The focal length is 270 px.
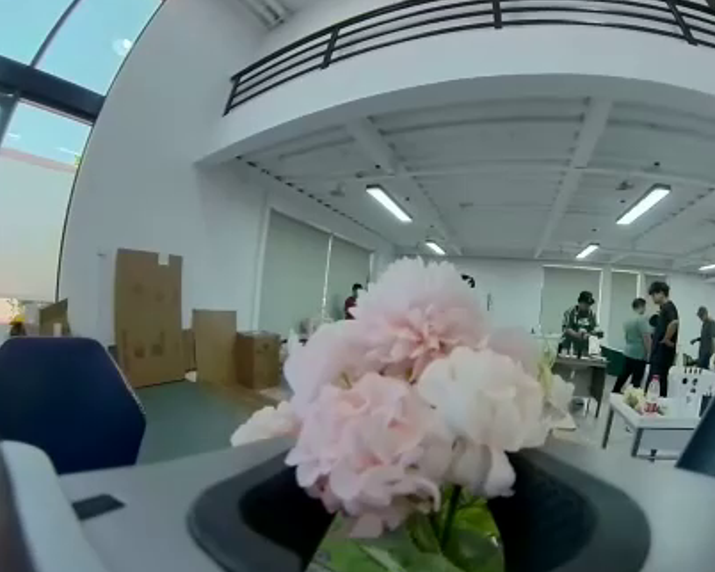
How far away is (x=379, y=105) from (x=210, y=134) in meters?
2.187

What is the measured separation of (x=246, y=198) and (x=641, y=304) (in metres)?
6.005

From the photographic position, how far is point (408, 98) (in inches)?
64.45

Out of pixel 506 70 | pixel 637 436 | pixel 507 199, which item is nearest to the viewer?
pixel 637 436

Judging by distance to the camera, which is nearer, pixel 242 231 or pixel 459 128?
pixel 459 128

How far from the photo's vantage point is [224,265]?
3.539 meters

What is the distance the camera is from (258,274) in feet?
13.056

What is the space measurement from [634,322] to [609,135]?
9.371 feet

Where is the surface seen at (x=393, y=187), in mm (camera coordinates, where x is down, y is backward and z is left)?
(-1418, -3723, -489)

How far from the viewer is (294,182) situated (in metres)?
4.050

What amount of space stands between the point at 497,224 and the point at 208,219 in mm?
4566

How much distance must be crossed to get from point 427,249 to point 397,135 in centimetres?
360.0

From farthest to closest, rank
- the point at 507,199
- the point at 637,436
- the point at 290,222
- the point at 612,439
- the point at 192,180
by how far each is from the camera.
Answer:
the point at 290,222 → the point at 507,199 → the point at 192,180 → the point at 612,439 → the point at 637,436

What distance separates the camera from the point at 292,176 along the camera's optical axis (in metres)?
3.852

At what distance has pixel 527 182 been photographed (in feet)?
9.177

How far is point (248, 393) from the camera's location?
3067mm

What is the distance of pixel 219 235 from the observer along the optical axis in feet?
11.244

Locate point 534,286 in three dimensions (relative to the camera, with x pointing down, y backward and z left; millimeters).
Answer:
(-18, -4941, -3744)

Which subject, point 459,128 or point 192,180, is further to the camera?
point 192,180

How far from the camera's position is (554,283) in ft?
15.660

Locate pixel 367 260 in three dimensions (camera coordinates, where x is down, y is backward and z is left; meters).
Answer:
(-0.612, -6.367, -0.220)

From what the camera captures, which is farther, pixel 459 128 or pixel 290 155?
pixel 290 155

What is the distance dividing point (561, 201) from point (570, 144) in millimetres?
1084
